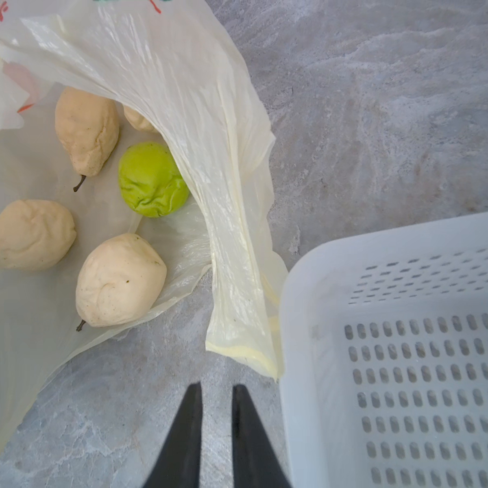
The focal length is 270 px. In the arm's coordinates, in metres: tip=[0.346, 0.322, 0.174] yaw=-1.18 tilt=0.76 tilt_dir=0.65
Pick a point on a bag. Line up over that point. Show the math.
Bag: at (133, 39)
Spot straight below the gripper: (265, 354)
Offset right in the image ≈ -0.050 m
Offset up in the image ≈ 0.162 m
Image right, in the arm's axes = (cos(yaw), sin(yaw)) = (cos(-1.18), sin(-1.18)) = (0.381, -0.925)
Image up, in the arm's axes = (-sin(yaw), cos(yaw)) = (0.925, 0.381)
Move = offset right · image right + offset up · image up = -0.050 · (0.381, -0.925) + 0.162 · (0.925, 0.381) = (0.131, 0.108) m
Target = tip + move = (0.346, 0.322) + (0.131, 0.108) = (0.477, 0.430) m
Distance to move = √(0.131² + 0.108²) = 0.170 m
Lined up to begin with (within 0.02 m)? 0.170 ≥ 0.02, so no
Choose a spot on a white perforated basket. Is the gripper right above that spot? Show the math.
White perforated basket: at (456, 326)
Spot straight below the gripper: (265, 354)
Offset right in the image ≈ 0.152 m
Offset up in the image ≈ 0.023 m
Image right, in the arm's axes = (cos(yaw), sin(yaw)) = (cos(-1.18), sin(-1.18)) = (0.381, -0.925)
Image up, in the arm's axes = (-sin(yaw), cos(yaw)) = (0.925, 0.381)
Move = offset right · image right + offset up · image up = 0.152 · (0.381, -0.925) + 0.023 · (0.925, 0.381) = (0.079, -0.132) m
Target = tip + move = (0.346, 0.322) + (0.079, -0.132) = (0.425, 0.190) m
Distance to move = √(0.079² + (-0.132)²) = 0.154 m
Lined up (within 0.02 m)? 0.154 ≥ 0.02, so no
